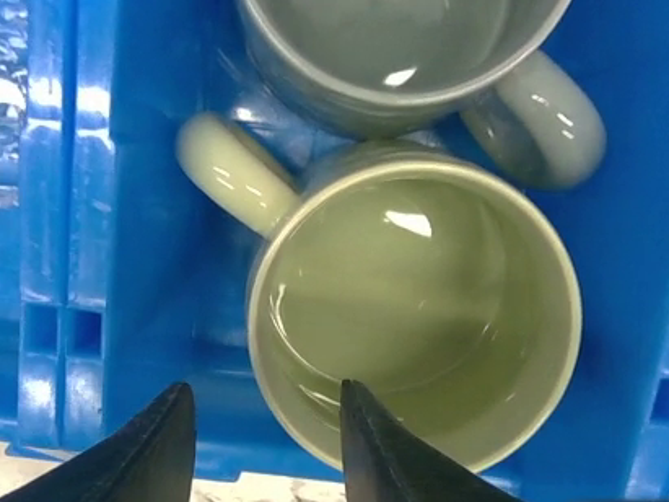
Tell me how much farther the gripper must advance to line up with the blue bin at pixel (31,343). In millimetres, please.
12 mm.
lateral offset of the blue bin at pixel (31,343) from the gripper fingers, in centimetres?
Left: 5.7 cm.
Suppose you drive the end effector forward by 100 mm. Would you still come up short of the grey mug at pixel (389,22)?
Yes.
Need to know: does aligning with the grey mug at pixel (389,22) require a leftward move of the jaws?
No.
